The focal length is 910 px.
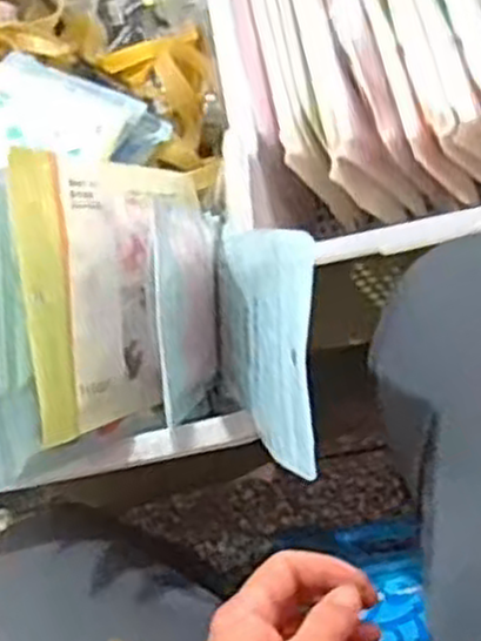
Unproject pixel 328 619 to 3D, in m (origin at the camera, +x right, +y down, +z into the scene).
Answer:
(0.043, 0.147, 0.444)

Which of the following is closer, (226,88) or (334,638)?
(334,638)

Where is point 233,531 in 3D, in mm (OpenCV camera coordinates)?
(-8, 254, 1096)

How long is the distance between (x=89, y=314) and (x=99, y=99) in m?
0.219

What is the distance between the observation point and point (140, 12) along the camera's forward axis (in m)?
0.763

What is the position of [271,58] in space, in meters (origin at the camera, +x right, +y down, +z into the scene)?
(0.020, -0.172, 0.597)

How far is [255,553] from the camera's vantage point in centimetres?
109.2

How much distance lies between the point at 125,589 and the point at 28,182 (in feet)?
1.008

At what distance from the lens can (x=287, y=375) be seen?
436 mm

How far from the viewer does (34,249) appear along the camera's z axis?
17.50 inches

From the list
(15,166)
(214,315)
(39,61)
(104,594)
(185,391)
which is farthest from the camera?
(39,61)

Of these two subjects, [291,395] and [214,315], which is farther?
[214,315]

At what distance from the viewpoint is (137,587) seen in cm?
62.1

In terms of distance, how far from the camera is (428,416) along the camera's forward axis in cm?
56.1

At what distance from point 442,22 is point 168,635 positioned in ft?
1.472

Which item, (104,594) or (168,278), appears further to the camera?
(104,594)

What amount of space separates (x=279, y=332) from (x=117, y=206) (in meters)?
0.127

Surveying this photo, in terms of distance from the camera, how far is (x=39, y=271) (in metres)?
0.445

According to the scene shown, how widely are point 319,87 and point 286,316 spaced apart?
0.208 m

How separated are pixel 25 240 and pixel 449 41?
32.7 centimetres

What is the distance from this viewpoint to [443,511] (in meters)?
0.546

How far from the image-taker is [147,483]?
109.6 centimetres

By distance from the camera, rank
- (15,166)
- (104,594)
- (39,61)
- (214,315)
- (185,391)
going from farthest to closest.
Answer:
(39,61), (104,594), (214,315), (185,391), (15,166)
